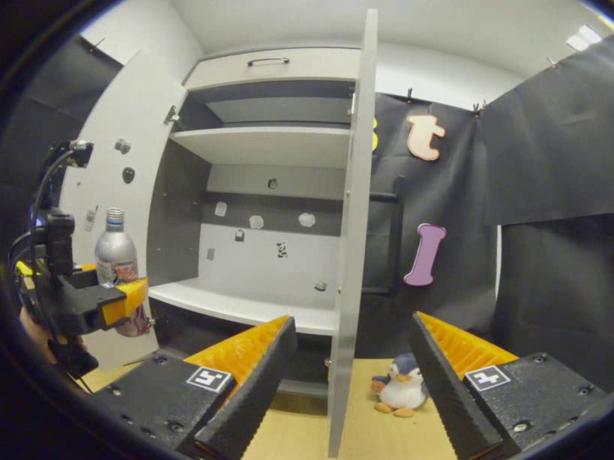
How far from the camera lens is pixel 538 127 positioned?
1.574 ft

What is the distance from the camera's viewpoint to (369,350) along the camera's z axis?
0.914 meters

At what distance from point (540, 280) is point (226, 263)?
1084mm

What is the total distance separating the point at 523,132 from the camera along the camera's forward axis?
1.880 feet

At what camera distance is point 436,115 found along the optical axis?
95.5 cm

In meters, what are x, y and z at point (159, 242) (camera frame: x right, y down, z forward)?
(-0.414, 0.041, 0.571)

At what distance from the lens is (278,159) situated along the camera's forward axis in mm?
678

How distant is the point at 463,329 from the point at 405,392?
2.074 ft

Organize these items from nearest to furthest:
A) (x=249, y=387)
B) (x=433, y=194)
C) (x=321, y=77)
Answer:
(x=249, y=387), (x=321, y=77), (x=433, y=194)

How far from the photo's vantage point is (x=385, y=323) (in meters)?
0.923

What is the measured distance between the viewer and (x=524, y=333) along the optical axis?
53.2 cm

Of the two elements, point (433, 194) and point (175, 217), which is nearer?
point (175, 217)

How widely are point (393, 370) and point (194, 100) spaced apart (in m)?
1.032

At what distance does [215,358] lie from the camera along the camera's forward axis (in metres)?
0.092

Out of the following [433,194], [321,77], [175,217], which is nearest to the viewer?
[321,77]

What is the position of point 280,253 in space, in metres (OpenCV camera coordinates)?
(-0.082, 0.082, 0.730)

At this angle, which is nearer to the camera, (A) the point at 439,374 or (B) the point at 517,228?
(A) the point at 439,374

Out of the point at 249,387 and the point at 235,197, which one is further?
the point at 235,197

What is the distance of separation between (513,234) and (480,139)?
1.971 feet

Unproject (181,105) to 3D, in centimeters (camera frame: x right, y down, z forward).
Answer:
(-38.0, -38.8, 52.2)

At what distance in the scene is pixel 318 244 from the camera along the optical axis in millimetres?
724

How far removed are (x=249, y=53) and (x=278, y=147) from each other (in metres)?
0.359

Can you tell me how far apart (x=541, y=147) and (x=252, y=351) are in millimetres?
1020
